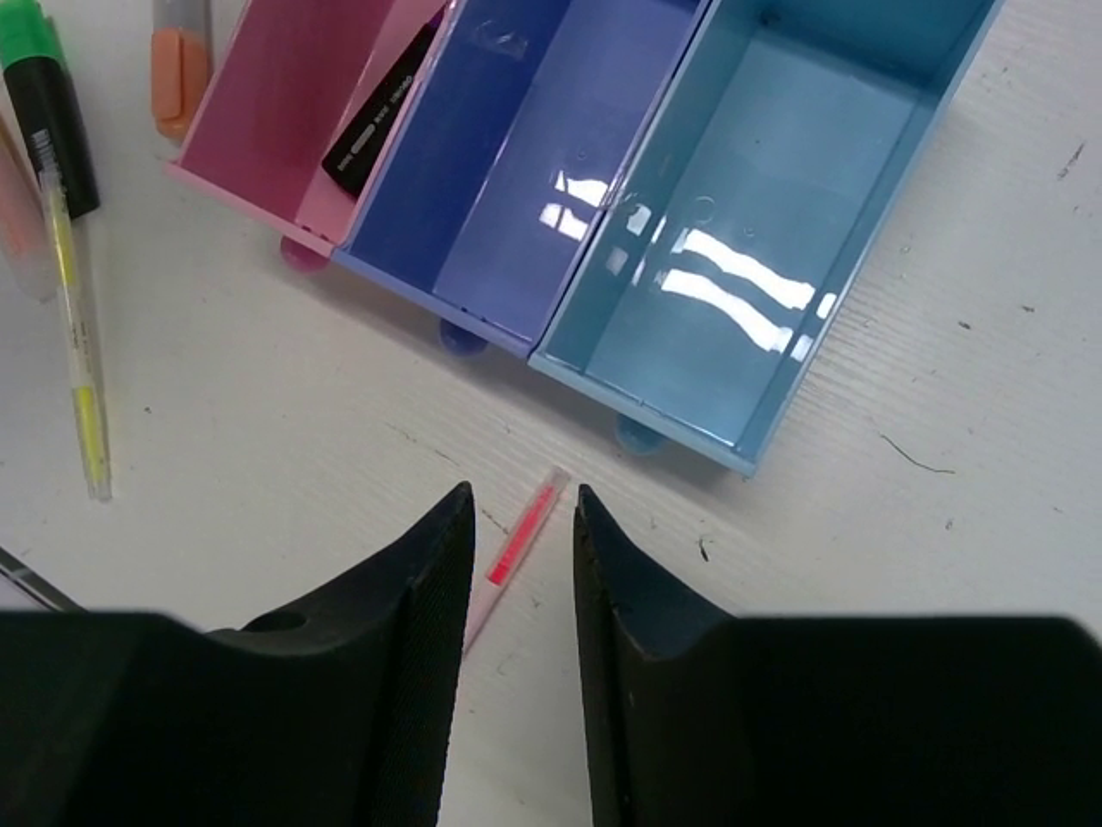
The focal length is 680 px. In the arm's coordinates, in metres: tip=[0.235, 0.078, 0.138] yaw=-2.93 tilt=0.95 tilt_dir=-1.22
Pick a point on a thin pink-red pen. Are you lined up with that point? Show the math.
Thin pink-red pen: pixel (517, 548)
Going straight down, the gripper lands at: (598, 480)
Offset right in the image ≈ -0.034 m
Offset up in the image ≈ -0.030 m
Image right, in the arm's axes = (cos(yaw), sin(yaw)) = (cos(-2.93), sin(-2.93)) = (-0.978, -0.210)
Image up, in the arm's axes = (-sin(yaw), cos(yaw)) = (0.210, -0.978)
Move = offset right · image right + offset up · image up = -0.034 · (-0.978, -0.210) + (-0.030) · (0.210, -0.978) = (0.027, 0.036) m
Goal = tip + move = (0.235, 0.078) + (0.027, 0.036) = (0.262, 0.114) m
Length of the move = √(0.027² + 0.036²) = 0.045 m
Lined up (within 0.02 m)? 0.045 ≥ 0.02, so no
